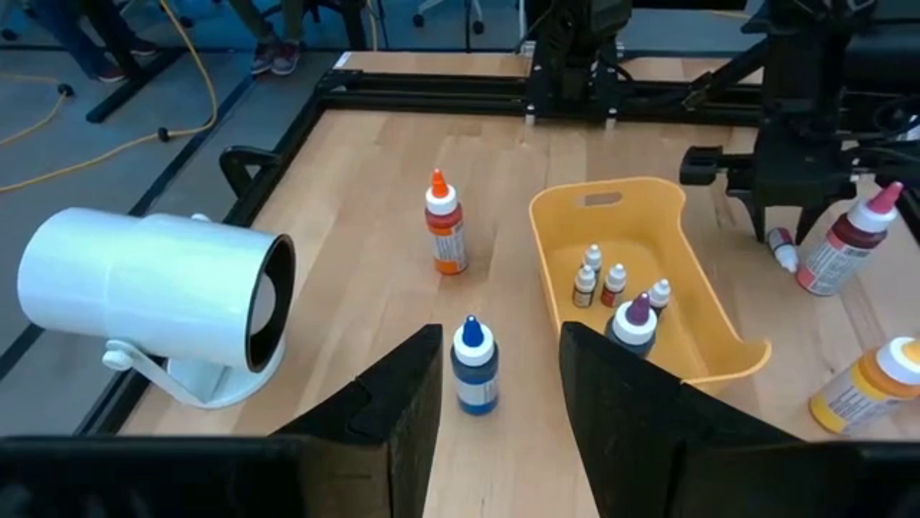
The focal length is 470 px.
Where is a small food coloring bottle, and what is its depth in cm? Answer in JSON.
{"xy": [864, 393], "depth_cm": 31.3}
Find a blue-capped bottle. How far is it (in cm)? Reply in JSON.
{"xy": [475, 351], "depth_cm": 31.3}
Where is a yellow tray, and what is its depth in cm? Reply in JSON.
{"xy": [618, 215], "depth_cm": 45.8}
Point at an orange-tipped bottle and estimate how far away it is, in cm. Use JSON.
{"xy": [442, 206], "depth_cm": 41.2}
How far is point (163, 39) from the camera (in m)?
2.971
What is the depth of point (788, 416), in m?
0.363
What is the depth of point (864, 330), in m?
0.406
